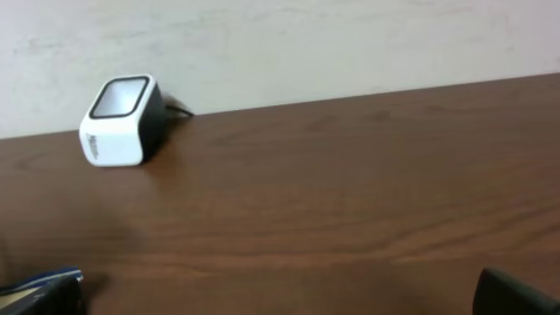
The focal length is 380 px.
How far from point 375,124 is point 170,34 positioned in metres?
0.318

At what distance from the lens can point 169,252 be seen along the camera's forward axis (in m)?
0.351

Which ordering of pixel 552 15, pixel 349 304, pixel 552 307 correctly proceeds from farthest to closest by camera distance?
pixel 552 15, pixel 349 304, pixel 552 307

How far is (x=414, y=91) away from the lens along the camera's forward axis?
581 mm

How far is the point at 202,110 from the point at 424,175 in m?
0.363

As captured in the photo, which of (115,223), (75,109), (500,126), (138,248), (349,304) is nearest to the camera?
(349,304)

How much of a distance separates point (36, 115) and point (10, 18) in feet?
0.508

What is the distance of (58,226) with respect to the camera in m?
0.410

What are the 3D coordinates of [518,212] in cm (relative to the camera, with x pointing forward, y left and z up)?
(33.5, -20.8, -4.8)

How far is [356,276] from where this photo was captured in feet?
0.981

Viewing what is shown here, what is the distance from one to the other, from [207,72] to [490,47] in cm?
41.3

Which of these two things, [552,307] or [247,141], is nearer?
[552,307]

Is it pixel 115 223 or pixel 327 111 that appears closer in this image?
pixel 115 223

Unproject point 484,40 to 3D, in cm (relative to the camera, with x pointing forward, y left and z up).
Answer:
(54.9, -28.9, 16.4)

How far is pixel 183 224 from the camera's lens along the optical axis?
0.385 m

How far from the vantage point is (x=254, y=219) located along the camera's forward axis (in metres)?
0.375

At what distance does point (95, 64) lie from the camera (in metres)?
0.584

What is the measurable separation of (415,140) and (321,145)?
112 mm

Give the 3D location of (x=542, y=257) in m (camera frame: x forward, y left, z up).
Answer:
(0.290, -0.200, -0.076)

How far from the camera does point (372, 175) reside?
412 millimetres

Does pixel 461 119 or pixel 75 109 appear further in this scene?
pixel 75 109

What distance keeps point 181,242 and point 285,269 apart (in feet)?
0.360

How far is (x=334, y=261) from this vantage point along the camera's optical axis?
315mm
